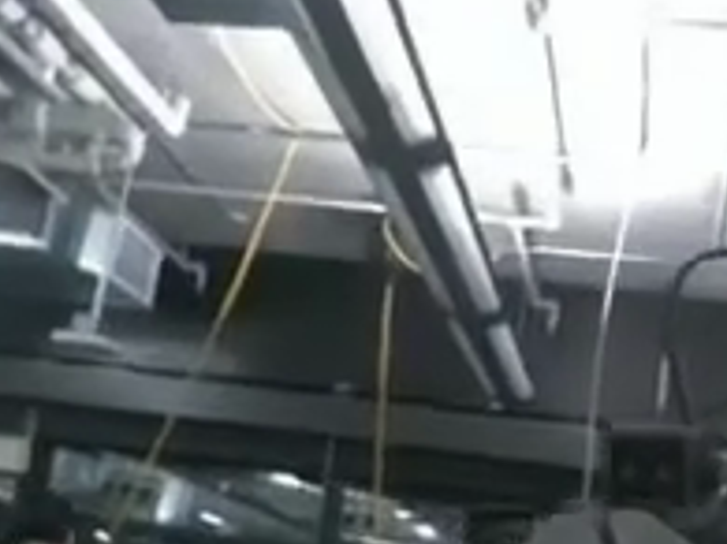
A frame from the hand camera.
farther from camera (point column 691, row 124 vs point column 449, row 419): point column 449, row 419
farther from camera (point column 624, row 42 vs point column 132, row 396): point column 132, row 396
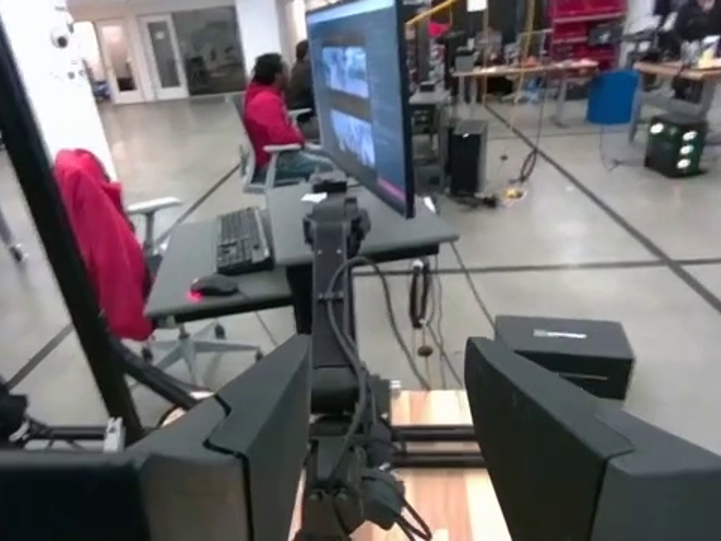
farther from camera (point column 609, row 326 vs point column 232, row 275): point column 609, row 326
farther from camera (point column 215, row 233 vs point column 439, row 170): point column 439, row 170
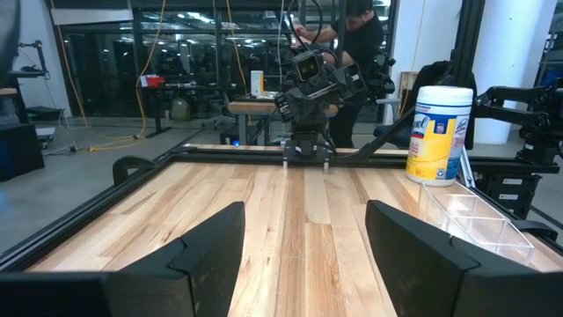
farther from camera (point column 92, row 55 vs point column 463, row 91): point column 92, row 55
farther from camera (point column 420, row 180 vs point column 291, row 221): point column 420, row 180
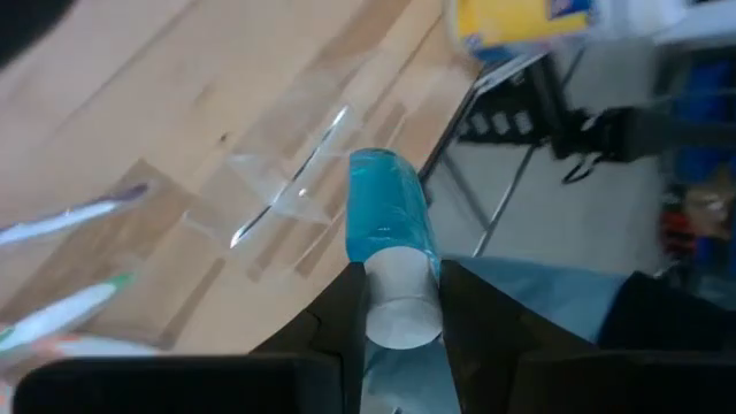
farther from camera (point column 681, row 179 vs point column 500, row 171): point column 681, row 179
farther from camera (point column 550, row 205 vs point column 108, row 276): point column 550, row 205
